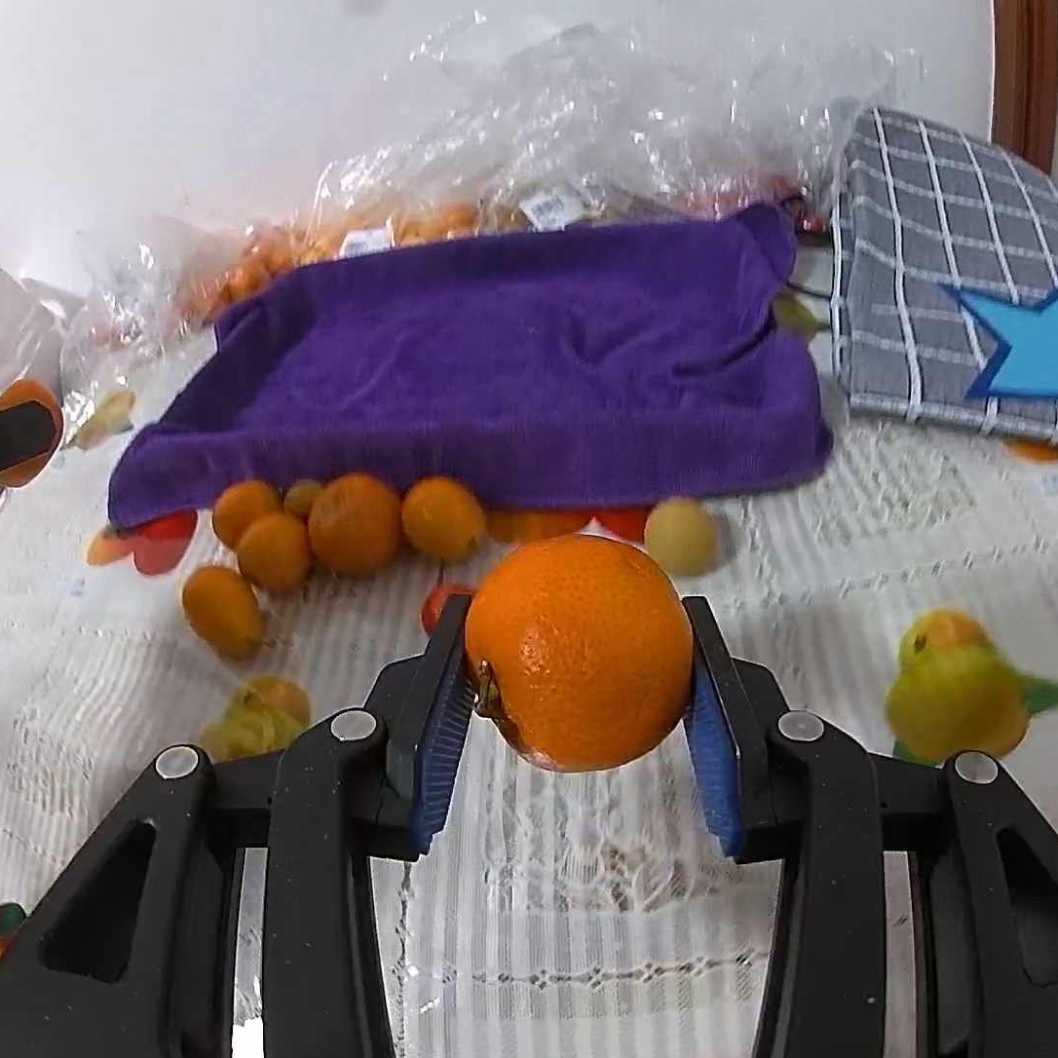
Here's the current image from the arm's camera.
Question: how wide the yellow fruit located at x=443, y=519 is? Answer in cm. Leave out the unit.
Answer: 3.5

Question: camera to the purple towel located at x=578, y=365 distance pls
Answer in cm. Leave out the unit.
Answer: 30.5

